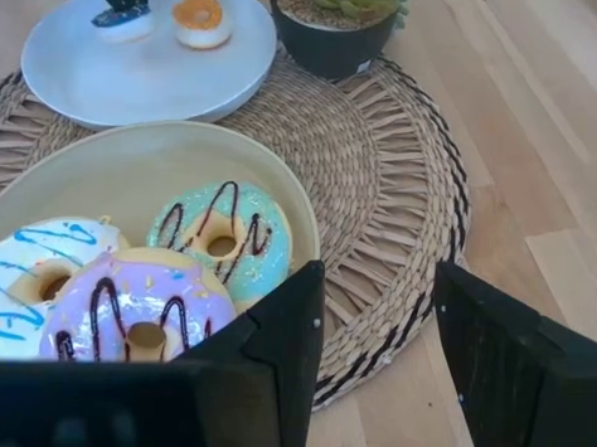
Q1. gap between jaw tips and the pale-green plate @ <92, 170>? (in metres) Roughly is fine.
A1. 0.25 meters.

